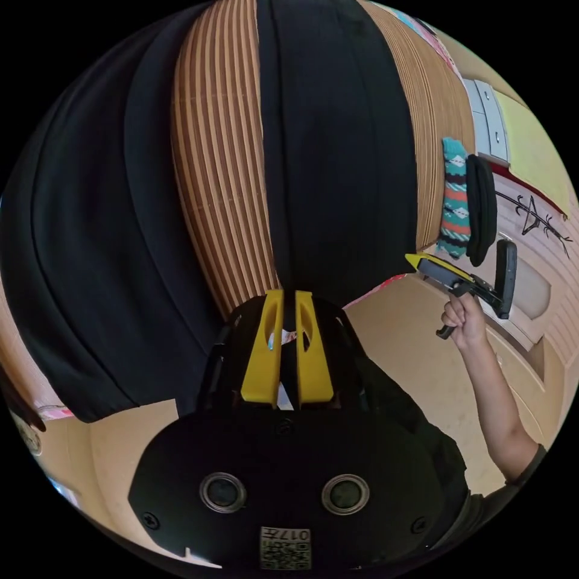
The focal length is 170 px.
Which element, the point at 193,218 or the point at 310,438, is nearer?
the point at 310,438

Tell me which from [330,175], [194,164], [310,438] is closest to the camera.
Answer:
[310,438]

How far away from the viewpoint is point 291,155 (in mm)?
125

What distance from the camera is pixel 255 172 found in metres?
0.131

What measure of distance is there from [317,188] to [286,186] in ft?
0.114

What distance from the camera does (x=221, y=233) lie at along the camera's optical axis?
0.473ft

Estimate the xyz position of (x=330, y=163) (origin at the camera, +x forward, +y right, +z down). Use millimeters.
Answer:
(143, 39, -137)

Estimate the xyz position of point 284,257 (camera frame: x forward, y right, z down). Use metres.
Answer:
(0.176, -0.009, -0.039)

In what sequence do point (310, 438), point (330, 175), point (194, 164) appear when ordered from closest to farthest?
point (310, 438), point (194, 164), point (330, 175)

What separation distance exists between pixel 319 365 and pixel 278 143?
0.571 ft

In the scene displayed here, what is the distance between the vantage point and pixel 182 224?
4.77 inches

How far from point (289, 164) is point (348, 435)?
0.188 m

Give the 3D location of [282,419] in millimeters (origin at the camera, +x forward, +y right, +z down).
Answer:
(48, -4, 42)

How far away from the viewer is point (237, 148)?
0.365 ft

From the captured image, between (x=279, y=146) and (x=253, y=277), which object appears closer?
(x=279, y=146)

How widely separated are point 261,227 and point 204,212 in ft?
0.191

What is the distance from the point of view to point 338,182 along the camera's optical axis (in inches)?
6.27

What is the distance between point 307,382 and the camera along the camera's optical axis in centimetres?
6.6

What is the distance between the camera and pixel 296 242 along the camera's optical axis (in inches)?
6.93

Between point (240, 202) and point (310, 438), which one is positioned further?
point (240, 202)

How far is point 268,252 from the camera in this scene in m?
0.179

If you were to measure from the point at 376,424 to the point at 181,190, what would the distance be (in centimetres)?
19.5

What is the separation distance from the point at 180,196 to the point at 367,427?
0.628 feet
